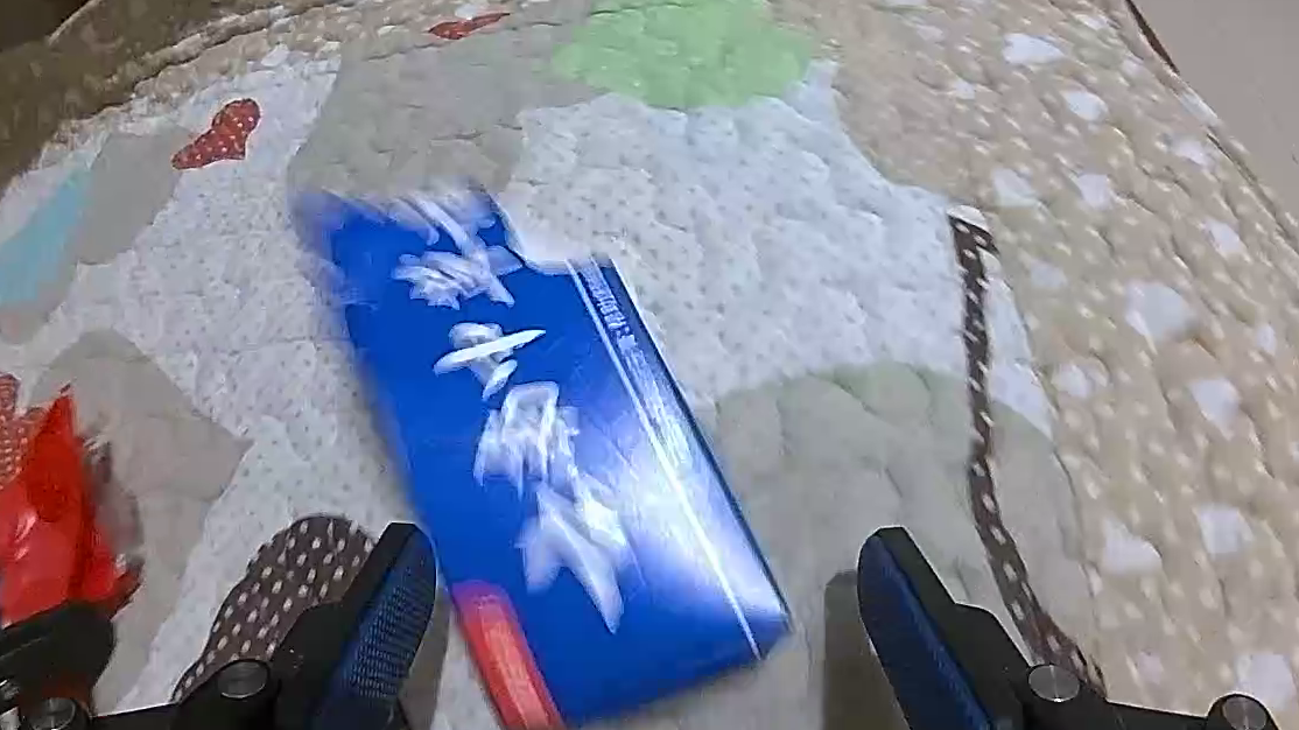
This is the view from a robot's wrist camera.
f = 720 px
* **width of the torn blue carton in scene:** 0.060 meters
